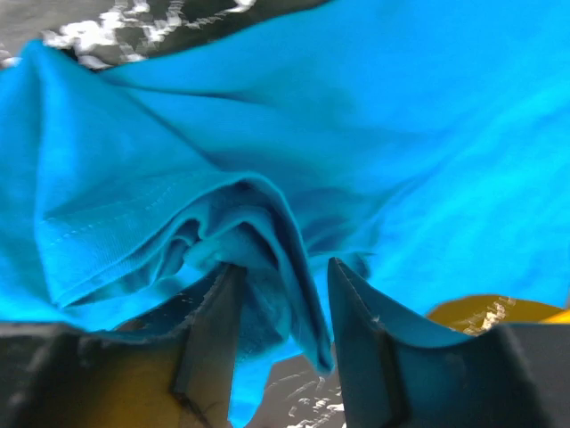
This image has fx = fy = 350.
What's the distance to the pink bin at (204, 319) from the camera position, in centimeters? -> I don't see a pink bin.
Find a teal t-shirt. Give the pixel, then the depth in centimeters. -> (401, 134), 16 centimeters
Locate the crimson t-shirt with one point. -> I don't see any crimson t-shirt in this image.
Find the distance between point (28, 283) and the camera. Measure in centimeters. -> The camera sees point (28, 283) at a depth of 11 centimeters.
